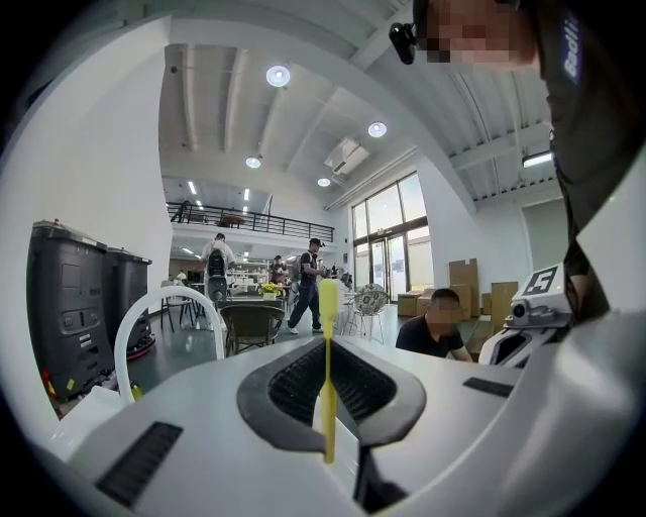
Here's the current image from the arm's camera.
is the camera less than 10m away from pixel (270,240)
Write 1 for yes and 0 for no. 1
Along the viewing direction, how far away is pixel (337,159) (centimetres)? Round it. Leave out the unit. 453
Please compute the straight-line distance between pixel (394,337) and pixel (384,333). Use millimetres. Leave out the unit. 222
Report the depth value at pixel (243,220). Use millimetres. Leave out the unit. 5389
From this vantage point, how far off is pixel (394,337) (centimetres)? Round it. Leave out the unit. 203
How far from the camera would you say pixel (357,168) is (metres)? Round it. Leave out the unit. 5.36
